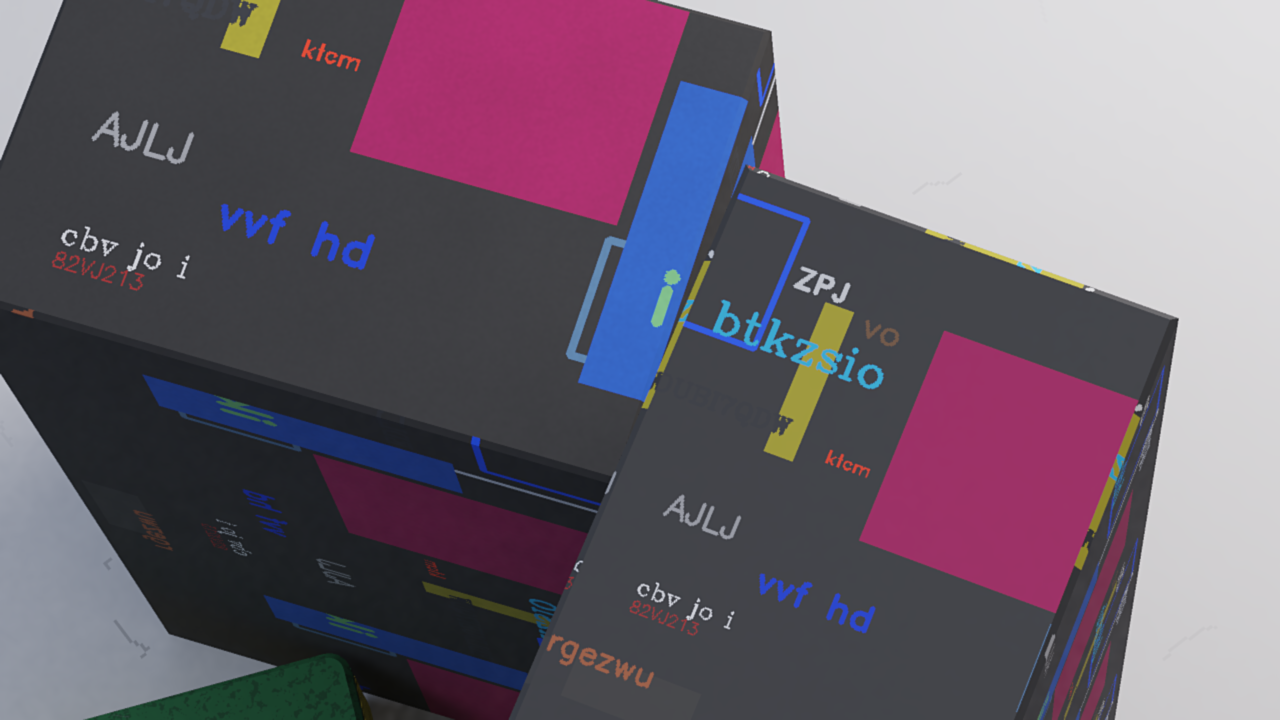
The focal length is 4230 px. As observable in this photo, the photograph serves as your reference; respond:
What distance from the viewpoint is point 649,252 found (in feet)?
1.809

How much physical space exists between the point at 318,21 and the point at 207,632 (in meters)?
0.169

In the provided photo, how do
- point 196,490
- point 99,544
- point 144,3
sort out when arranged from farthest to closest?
point 99,544 → point 196,490 → point 144,3

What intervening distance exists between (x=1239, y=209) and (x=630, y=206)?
205 mm

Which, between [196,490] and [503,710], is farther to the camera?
[503,710]

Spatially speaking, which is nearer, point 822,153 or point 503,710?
point 503,710

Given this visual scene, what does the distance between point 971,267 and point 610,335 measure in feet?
0.316

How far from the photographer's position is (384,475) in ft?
1.883

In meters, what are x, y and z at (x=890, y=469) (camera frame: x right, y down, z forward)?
(0.027, 0.012, 0.454)

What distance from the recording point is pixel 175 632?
0.714 m

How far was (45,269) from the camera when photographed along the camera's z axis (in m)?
0.556

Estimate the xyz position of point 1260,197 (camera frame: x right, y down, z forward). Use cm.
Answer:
(10.7, -2.8, 73.0)

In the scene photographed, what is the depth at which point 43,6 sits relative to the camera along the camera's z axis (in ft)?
2.485

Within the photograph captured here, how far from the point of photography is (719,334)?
460 mm

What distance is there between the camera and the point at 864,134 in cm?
73.9

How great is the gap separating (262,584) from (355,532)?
5.4 centimetres

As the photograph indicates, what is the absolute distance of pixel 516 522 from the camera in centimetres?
57.5

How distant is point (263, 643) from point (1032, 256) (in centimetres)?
14.8

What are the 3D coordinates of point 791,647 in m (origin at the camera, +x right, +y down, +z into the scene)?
(0.016, 0.030, 0.448)

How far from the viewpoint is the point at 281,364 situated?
0.550 meters

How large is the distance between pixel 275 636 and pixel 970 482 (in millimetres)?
259

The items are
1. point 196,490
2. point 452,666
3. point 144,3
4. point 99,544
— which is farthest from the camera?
point 99,544
